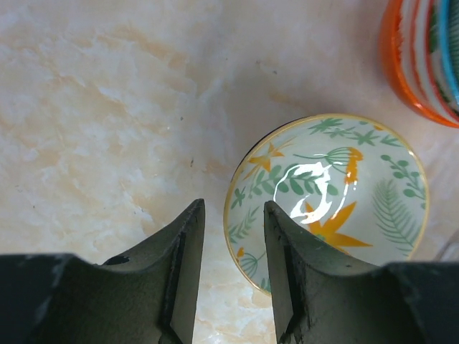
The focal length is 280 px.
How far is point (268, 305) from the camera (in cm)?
25.1
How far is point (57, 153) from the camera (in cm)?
21.1
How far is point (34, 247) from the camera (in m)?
0.228
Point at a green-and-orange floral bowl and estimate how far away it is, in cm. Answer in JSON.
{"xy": [340, 172], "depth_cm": 19.3}
